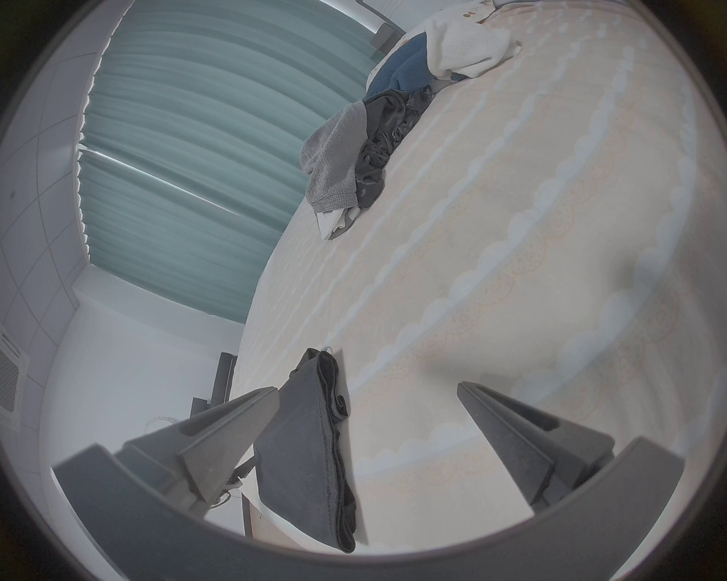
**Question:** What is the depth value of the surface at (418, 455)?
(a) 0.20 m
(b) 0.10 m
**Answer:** b

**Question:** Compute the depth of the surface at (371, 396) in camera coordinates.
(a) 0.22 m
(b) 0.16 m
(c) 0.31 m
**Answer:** b

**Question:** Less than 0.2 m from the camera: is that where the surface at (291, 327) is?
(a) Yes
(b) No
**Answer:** b

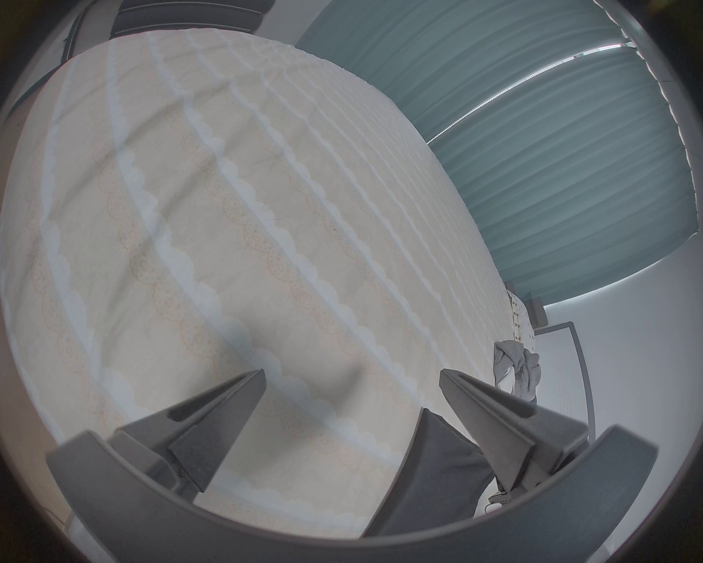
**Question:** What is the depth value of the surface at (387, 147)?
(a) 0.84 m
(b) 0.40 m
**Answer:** b

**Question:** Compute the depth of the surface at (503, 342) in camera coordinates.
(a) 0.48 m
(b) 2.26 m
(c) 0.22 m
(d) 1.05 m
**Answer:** a

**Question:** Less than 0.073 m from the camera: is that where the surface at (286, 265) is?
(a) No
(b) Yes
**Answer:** a

